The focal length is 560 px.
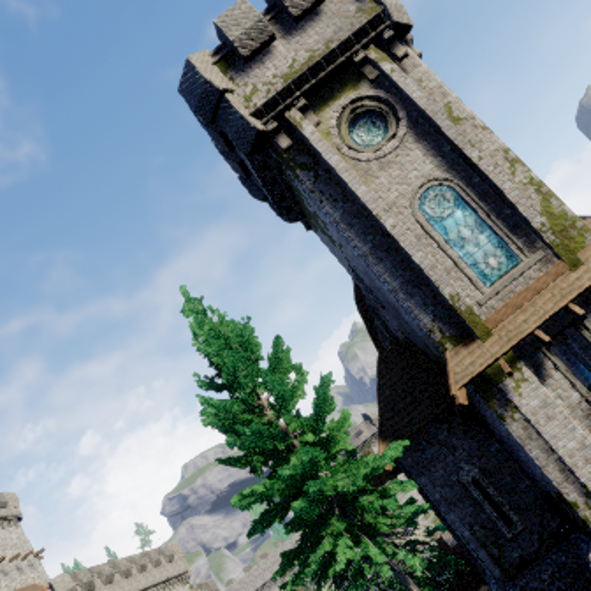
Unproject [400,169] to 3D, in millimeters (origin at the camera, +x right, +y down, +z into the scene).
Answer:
(3484, -3968, 18543)

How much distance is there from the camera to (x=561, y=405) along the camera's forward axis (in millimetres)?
15172

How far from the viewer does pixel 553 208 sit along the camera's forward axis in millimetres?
17157

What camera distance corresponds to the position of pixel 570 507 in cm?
1455

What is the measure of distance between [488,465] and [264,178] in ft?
44.2

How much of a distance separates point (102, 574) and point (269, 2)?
152 ft

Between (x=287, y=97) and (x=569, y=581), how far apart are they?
18.0 metres

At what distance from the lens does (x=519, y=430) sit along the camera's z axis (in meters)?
15.2

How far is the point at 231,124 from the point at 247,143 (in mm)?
849

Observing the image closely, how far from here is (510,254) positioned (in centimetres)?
1695

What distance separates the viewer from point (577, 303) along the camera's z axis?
627 inches

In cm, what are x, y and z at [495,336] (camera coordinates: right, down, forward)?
(592, 125, 1605)

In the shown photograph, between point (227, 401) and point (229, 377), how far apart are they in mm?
779

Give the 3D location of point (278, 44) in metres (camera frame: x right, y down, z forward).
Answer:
(-0.43, -8.40, 20.43)

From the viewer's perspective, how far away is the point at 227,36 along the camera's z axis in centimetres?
2038

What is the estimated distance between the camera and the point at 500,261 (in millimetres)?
16953

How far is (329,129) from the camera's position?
19457mm

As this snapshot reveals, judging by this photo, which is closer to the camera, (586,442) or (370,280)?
(586,442)

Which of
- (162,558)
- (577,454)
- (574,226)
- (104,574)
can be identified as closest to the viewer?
(577,454)

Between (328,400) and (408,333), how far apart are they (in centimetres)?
565

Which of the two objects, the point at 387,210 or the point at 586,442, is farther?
the point at 387,210

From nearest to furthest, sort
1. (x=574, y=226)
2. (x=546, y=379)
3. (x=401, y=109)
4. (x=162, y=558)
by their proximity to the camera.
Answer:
(x=546, y=379), (x=574, y=226), (x=401, y=109), (x=162, y=558)

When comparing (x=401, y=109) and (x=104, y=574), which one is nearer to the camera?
(x=401, y=109)
